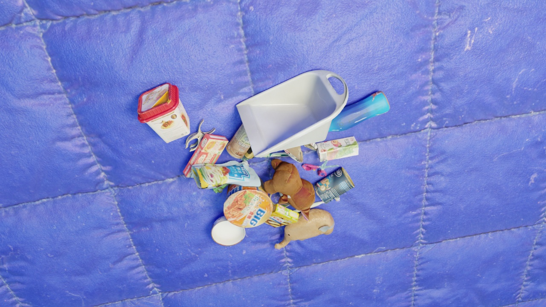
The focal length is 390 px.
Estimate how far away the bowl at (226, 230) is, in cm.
131.6
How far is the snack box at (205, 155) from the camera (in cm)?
116.2
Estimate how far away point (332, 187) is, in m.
1.225
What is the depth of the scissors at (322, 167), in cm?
122.1
